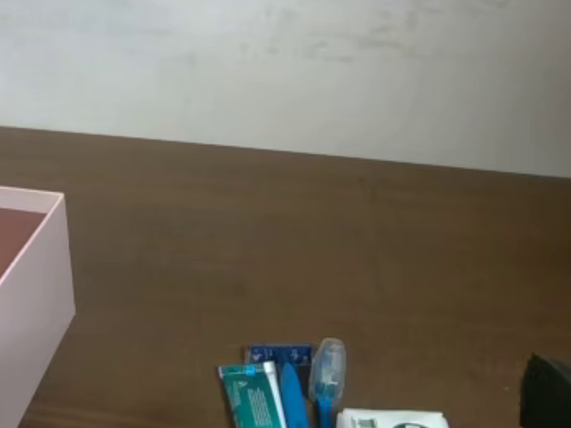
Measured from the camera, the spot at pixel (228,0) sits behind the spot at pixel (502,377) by 19 cm.
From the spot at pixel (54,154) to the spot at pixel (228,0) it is 25 cm.
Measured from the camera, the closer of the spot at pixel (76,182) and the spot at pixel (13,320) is the spot at pixel (13,320).
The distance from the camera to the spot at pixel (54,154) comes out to 55 cm.
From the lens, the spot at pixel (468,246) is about 50 cm away.
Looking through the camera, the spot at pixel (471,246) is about 50 cm away.
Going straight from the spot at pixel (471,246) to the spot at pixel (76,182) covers 38 cm.
